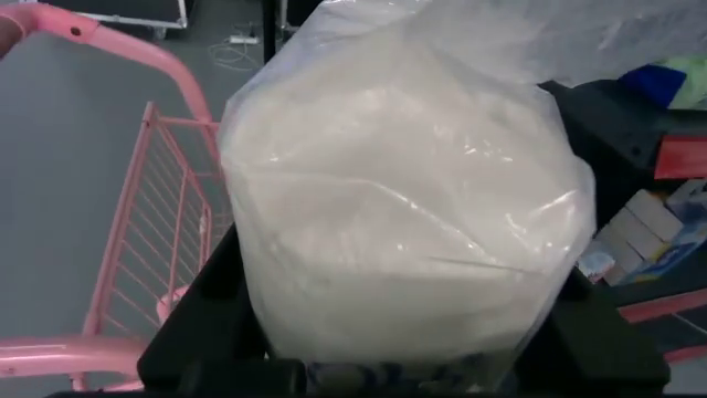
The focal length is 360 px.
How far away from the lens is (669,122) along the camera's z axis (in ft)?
1.158

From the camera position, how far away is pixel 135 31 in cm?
194.1

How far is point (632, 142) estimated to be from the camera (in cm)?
37.2

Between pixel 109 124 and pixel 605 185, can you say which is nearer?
pixel 605 185

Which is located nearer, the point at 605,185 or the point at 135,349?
the point at 135,349

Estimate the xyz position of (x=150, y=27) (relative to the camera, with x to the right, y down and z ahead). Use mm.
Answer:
(-1114, -975, 1974)

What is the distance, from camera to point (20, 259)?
1105 millimetres

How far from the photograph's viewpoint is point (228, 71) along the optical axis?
2.057 m

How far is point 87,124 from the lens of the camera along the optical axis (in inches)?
60.14

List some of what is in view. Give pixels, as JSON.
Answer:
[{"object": "toilet-roll pack", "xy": [398, 210]}]

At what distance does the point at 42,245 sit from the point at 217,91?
1.083 m

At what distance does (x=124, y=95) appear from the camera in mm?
1701

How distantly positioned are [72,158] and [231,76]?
92.9 cm

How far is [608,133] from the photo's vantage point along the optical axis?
1.296 feet

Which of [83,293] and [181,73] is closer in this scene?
[181,73]

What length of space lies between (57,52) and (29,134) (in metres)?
0.675

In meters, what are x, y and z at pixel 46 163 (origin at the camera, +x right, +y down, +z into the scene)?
(-1.153, -0.156, 1.350)

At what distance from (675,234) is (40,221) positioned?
1.718 meters
